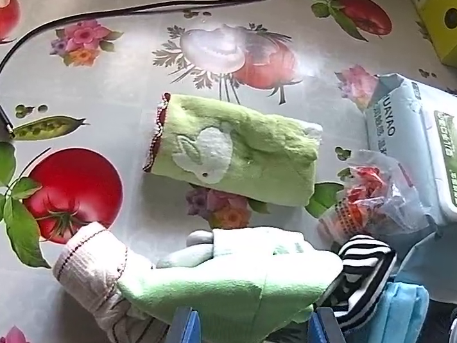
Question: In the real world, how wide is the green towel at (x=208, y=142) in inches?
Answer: 2.2

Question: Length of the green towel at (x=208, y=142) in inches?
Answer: 4.1

